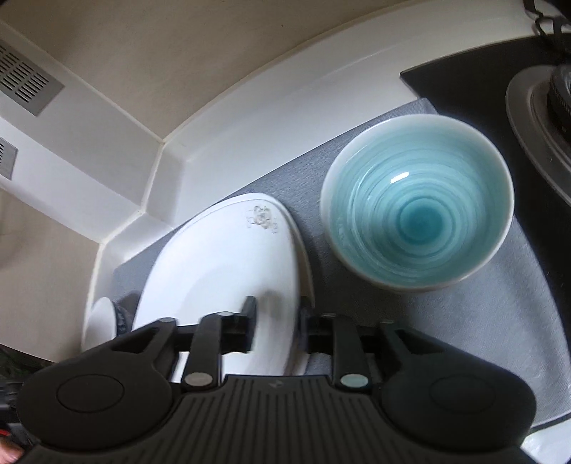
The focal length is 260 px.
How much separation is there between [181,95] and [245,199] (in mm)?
246

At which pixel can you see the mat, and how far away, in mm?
(445, 321), 133 mm

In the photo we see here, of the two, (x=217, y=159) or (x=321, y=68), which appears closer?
(x=321, y=68)

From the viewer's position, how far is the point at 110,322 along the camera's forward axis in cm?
24.7

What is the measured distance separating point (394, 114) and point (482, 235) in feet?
0.466

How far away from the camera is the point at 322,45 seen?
0.896ft

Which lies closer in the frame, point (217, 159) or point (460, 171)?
point (460, 171)

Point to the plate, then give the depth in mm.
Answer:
[221, 271], 211 mm

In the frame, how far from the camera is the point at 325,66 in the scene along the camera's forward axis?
11.71 inches

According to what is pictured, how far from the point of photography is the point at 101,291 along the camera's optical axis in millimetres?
351

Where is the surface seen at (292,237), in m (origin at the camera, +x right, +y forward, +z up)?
(0.010, 0.174, 0.000)

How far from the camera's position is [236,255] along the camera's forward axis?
205 millimetres

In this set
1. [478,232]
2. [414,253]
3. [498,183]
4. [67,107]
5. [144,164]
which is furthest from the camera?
[144,164]

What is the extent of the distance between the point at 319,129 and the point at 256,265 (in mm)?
169

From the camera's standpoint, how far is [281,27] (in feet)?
0.853

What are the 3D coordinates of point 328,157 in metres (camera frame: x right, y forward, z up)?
(0.048, 0.237, 0.075)

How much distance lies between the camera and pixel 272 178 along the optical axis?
0.873 feet

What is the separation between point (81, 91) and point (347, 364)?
1.450 ft

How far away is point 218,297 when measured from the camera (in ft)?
0.671

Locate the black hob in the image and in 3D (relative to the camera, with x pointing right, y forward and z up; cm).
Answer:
[464, 89], at (18.5, 18.1, 14.6)
